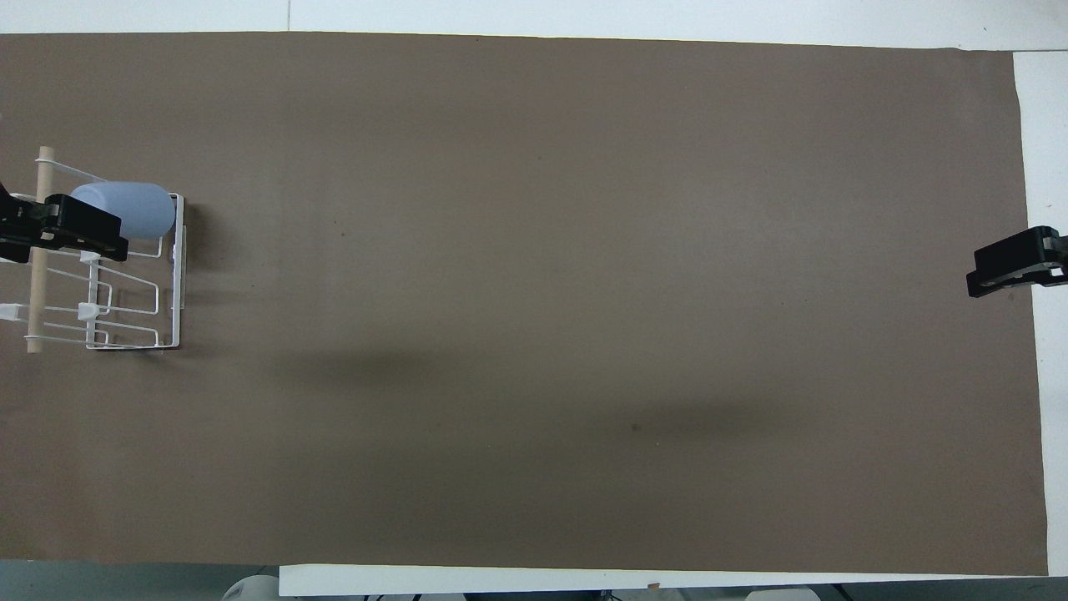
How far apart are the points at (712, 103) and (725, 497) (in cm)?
59.6
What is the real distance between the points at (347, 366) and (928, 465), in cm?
87.0
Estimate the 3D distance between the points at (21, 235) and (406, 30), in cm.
60.9
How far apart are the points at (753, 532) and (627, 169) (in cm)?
56.7
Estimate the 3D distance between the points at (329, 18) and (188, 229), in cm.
39.0
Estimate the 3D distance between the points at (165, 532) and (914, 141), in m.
1.257
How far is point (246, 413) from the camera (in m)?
0.827
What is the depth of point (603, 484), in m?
0.831
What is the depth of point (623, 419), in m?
0.839
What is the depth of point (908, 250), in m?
0.853
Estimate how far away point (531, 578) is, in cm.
81.8
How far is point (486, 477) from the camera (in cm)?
83.2
